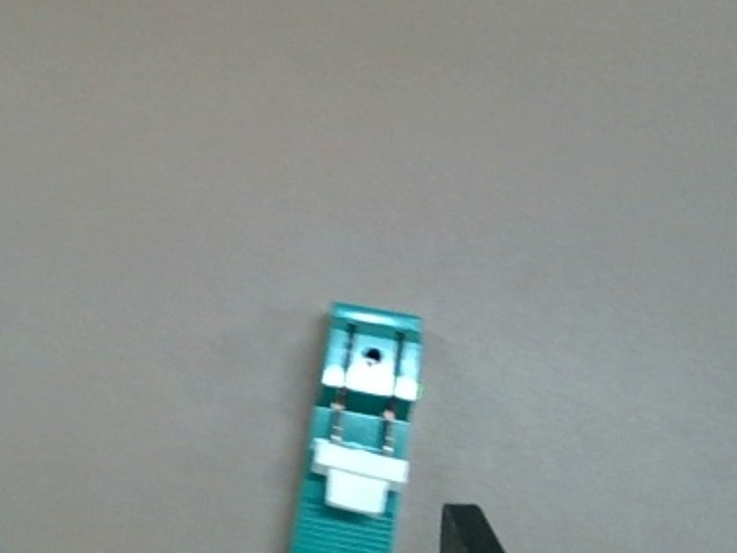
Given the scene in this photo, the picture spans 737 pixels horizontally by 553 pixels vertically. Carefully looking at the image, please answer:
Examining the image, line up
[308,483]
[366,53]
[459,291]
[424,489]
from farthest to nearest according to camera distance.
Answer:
[366,53]
[459,291]
[424,489]
[308,483]

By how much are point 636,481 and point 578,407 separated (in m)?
0.04

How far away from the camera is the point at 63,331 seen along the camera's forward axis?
1.203ft

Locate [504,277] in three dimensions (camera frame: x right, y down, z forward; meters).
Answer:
(0.069, 0.001, 0.399)

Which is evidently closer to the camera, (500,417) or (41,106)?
(500,417)

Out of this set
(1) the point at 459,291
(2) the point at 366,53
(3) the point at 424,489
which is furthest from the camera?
(2) the point at 366,53

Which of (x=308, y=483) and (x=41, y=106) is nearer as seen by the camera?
(x=308, y=483)

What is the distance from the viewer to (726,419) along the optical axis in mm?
388

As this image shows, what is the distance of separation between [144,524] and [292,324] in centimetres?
11.9

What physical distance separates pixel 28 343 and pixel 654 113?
1.177 ft

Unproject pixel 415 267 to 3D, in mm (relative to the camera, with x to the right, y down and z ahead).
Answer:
(23, -4, 395)

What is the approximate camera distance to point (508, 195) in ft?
1.35

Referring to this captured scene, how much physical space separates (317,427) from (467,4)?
0.26 m

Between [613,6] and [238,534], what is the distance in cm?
36.1

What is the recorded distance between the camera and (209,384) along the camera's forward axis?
0.37 m

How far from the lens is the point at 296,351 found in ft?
1.23

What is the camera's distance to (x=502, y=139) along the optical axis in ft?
1.39

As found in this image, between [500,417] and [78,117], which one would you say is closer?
[500,417]

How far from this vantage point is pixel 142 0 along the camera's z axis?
42.8cm

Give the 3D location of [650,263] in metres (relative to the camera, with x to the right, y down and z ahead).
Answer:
(0.145, -0.007, 0.409)

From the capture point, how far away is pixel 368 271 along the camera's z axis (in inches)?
15.43

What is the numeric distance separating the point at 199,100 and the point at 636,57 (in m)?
0.25

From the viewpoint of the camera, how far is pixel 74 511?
34.2 cm
